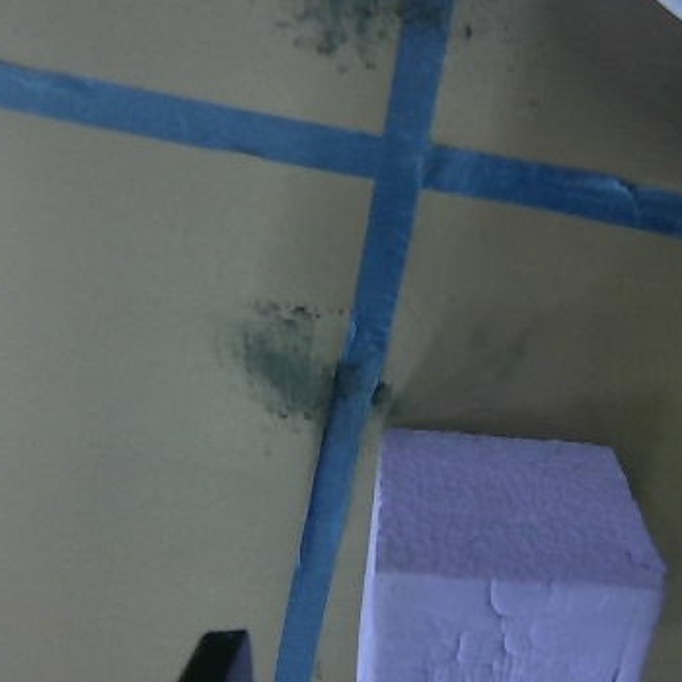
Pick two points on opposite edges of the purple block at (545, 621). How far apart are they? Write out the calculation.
Real span ~ 5.6 cm
Opposite edges: (364, 607), (651, 630)
Span in pixels = sqrt((651 - 364)**2 + (630 - 607)**2) = 288 px
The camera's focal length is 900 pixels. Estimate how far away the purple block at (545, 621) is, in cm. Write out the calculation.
Depth = focal length * real span / span in pixels = 900 * 5.6 / 288 = 17.5 cm
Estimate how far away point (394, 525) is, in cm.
18.3
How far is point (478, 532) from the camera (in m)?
0.184
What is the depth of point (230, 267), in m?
0.207
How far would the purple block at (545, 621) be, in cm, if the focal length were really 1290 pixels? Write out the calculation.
Depth = focal length * real span / span in pixels = 1290 * 5.6 / 288 = 25.1 cm
